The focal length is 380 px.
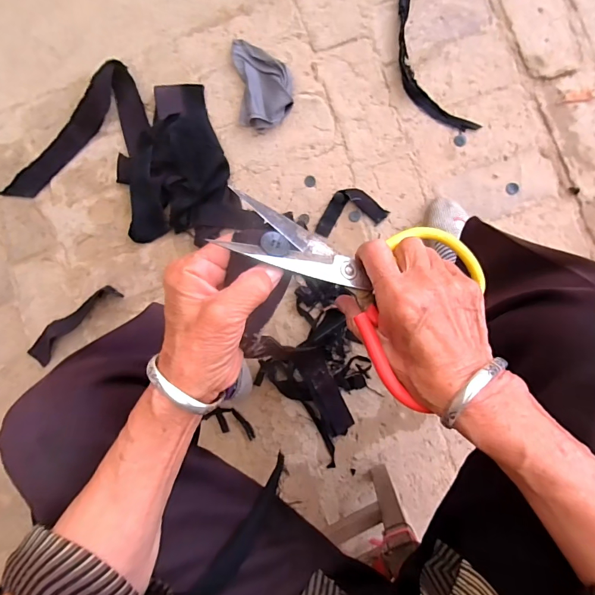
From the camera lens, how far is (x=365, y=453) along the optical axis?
726mm

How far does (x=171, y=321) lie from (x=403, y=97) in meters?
0.693

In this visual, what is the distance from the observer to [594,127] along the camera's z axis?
706mm

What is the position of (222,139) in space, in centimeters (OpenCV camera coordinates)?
(-15.0, -31.5, 76.8)

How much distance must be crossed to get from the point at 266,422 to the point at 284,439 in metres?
0.046

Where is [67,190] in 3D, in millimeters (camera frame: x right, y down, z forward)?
(-479, -222, 801)

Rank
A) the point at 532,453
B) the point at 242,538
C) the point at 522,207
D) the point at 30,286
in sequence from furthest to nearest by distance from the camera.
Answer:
the point at 30,286 → the point at 522,207 → the point at 242,538 → the point at 532,453

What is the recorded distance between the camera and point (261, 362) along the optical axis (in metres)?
0.732

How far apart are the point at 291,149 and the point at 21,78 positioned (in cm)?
60.5

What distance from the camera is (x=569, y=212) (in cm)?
70.5

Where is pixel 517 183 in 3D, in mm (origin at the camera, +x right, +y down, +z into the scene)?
(405, -210, 709)

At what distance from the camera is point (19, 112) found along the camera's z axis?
81.9 cm

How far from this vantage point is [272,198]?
0.759 metres

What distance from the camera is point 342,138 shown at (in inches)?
29.27

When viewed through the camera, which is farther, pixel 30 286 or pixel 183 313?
pixel 30 286

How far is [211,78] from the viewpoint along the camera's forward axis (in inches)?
30.56

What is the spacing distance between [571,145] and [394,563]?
0.755 m

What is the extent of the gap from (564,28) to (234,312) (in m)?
0.886

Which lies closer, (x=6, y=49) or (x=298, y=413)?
(x=298, y=413)

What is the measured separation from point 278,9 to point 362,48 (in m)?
0.188

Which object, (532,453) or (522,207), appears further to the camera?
(522,207)

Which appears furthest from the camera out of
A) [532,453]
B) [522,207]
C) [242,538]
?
[522,207]

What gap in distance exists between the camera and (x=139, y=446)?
0.837 feet
